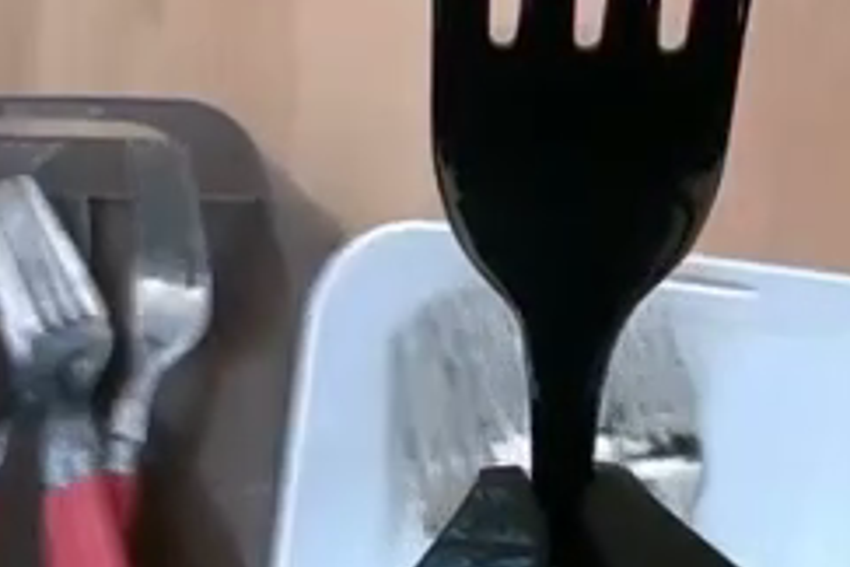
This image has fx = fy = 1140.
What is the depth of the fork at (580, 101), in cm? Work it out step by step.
True size ≈ 2.6 cm
Endpoints: (432, 93), (729, 111)
Size in the image = √((729 − 432)² + (111 − 93)²) = 298 px
Distance = focal length × true size ÷ size in the image = 1140 × 2.6 ÷ 298 = 9.9 cm
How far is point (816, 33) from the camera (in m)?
0.310
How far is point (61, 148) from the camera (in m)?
0.315
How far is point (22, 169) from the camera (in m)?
0.332
